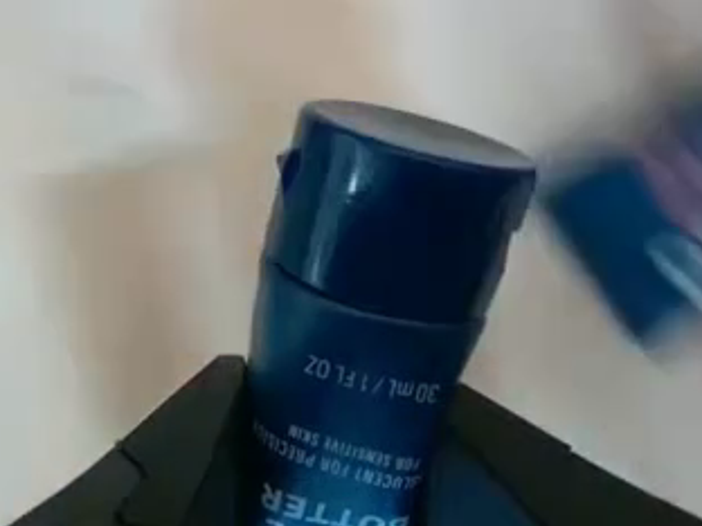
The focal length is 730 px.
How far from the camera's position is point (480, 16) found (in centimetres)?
17.6

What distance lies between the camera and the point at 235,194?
0.577 ft

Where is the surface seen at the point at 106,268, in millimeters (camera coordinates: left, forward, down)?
(61, 175, 1)

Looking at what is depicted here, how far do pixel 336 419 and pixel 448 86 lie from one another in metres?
0.114

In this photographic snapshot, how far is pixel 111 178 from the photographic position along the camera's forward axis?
173mm

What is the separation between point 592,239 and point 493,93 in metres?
0.042

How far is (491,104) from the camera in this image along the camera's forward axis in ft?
0.585

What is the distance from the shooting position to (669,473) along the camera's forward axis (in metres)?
0.192

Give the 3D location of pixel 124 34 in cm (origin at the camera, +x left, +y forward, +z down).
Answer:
(5.5, 17.0, -5.5)

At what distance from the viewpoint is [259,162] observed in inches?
6.90

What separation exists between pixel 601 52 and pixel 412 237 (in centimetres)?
12.4

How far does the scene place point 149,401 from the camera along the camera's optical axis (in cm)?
17.9

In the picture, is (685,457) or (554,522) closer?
(554,522)

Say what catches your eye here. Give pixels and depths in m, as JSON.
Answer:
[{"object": "small dark tube", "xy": [394, 277], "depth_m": 0.077}]

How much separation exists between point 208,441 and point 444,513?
29 millimetres

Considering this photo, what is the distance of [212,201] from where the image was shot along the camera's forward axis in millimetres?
176

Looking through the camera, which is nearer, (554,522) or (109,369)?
(554,522)
